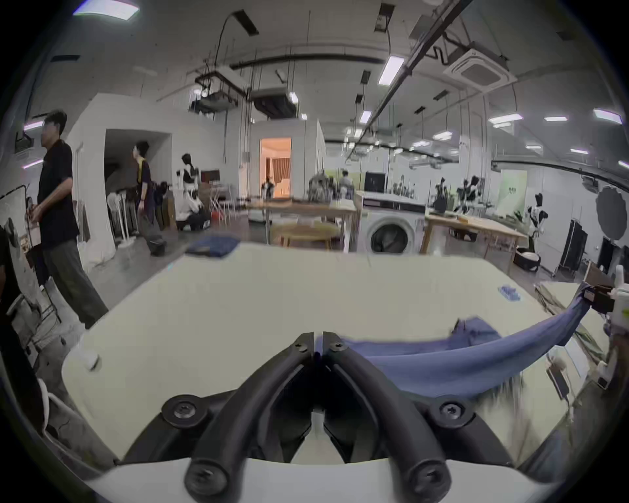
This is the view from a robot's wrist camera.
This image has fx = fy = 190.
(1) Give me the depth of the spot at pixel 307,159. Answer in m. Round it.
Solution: roughly 5.81 m
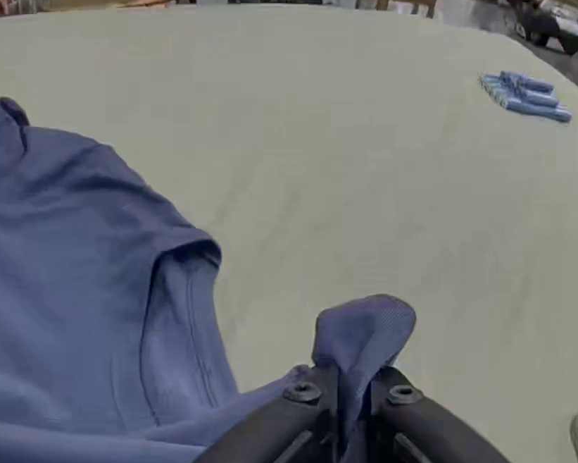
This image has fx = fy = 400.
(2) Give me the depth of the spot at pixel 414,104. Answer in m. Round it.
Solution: roughly 0.49 m
